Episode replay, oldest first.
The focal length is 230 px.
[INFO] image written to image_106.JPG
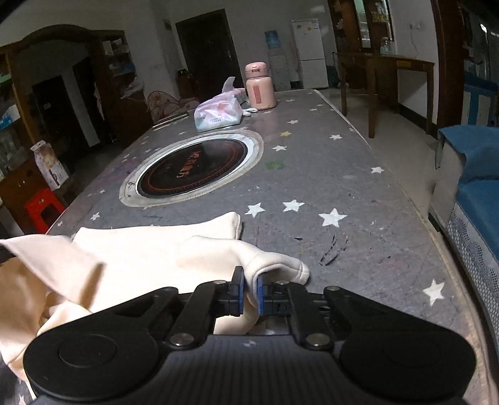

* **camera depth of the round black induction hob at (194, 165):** 17 inches
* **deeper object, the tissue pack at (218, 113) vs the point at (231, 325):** the tissue pack at (218, 113)
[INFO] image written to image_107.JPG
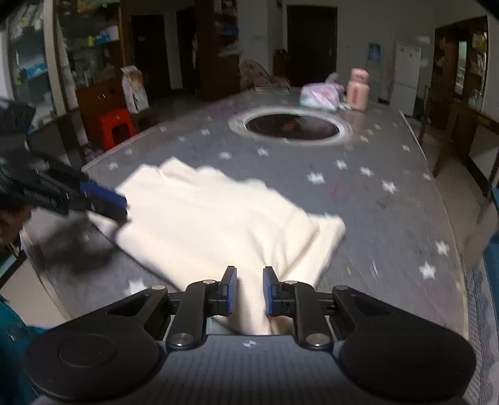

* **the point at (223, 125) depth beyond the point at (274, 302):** 18 inches
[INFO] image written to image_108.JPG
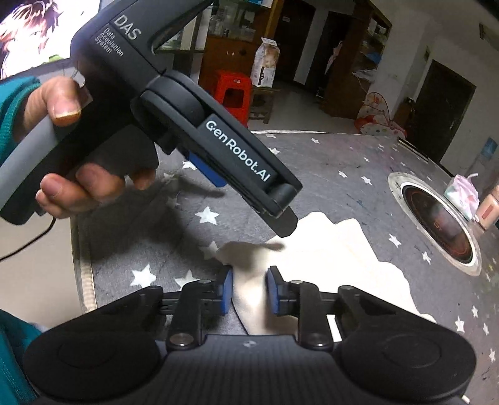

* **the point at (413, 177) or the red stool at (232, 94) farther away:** the red stool at (232, 94)
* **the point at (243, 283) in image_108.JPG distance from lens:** 6 inches
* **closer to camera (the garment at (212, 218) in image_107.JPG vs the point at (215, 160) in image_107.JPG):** the garment at (212, 218) in image_107.JPG
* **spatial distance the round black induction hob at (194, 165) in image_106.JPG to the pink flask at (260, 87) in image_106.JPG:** 14 inches
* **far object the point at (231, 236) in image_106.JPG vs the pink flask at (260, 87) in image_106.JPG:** the pink flask at (260, 87) in image_106.JPG
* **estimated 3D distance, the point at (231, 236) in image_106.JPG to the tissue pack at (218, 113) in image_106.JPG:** 17 inches
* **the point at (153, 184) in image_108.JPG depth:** 10 inches
